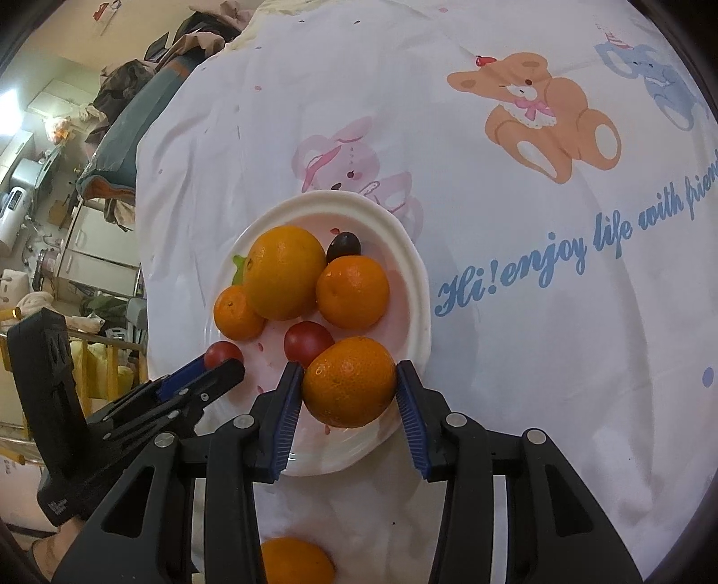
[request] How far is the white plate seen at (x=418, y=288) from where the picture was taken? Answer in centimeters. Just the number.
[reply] 13.8
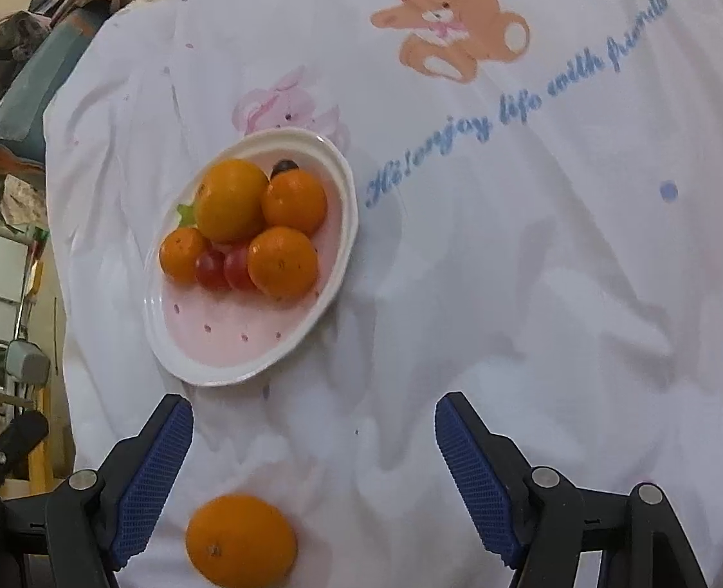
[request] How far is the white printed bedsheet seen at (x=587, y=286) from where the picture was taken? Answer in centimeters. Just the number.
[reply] 16.9
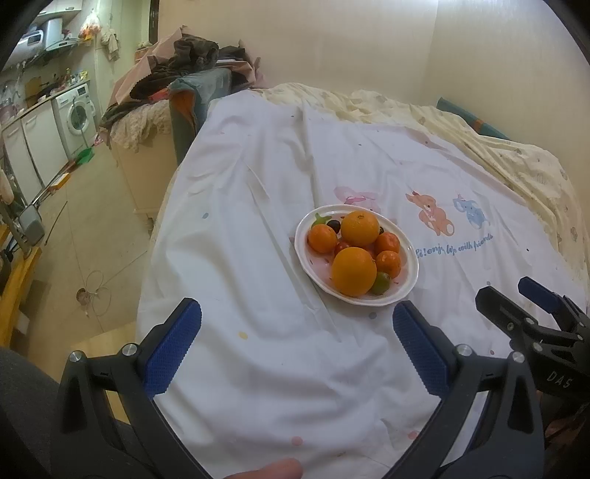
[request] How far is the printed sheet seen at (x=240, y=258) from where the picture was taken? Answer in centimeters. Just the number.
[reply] 28.4
